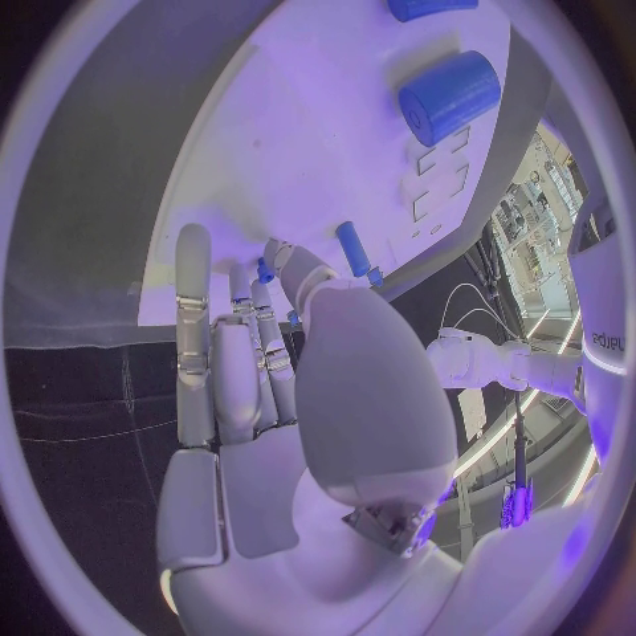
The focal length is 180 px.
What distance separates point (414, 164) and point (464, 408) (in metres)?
1.330

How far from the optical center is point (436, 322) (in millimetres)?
643

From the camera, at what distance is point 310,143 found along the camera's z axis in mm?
85

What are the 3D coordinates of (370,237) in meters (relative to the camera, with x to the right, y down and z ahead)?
(0.071, -0.077, 0.202)

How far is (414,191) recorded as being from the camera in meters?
0.130

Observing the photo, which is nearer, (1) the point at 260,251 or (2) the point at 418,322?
(1) the point at 260,251

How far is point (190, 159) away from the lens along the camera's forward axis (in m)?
0.064

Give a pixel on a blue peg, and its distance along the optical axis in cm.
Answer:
(354, 247), 14.0 cm

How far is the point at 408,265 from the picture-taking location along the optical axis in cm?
37.1

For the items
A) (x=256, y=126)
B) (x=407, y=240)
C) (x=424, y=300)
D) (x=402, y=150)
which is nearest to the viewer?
(x=256, y=126)

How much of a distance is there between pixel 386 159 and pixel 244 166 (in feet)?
0.334

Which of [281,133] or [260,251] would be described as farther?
[260,251]

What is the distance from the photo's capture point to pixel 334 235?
0.173 meters

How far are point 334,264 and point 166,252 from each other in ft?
0.599

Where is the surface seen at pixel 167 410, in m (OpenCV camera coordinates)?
(-0.551, 0.285, 0.516)

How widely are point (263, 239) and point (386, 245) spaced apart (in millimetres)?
176

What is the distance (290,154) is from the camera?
0.286 feet

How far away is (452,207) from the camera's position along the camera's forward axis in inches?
7.78
